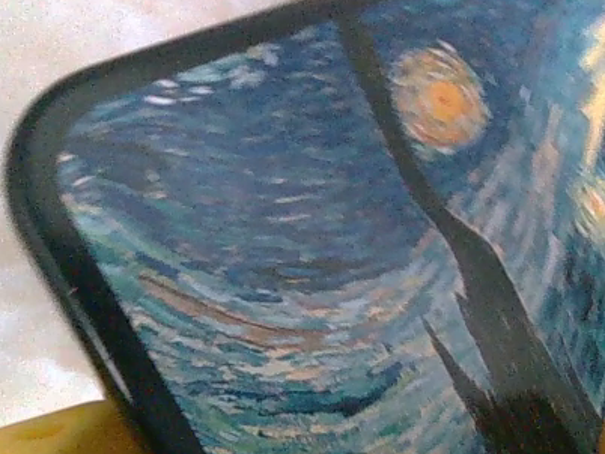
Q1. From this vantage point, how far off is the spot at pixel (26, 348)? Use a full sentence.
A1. The distance between the camera and the spot at pixel (26, 348) comes out to 5.6 inches.

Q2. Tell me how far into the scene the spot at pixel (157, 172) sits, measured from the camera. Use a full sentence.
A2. The scene depth at the spot at pixel (157, 172) is 2.9 inches.

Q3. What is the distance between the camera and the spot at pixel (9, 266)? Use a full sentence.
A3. The distance between the lens and the spot at pixel (9, 266) is 5.6 inches.

